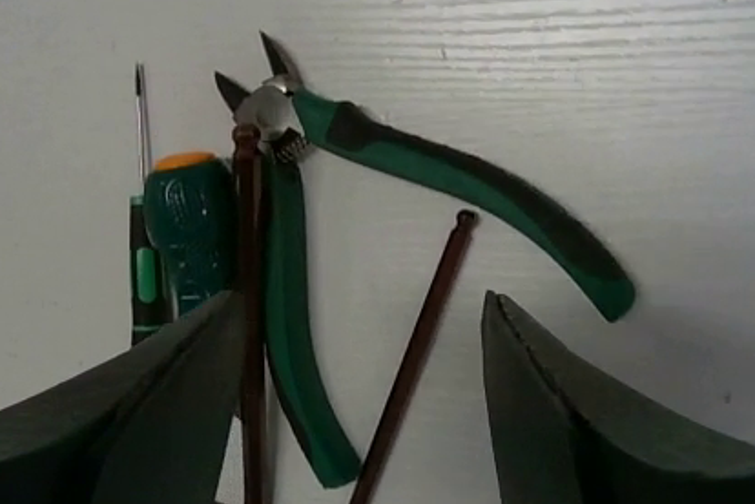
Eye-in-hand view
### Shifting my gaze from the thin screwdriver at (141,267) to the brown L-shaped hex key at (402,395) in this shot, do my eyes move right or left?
right

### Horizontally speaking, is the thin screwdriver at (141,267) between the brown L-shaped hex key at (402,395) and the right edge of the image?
no

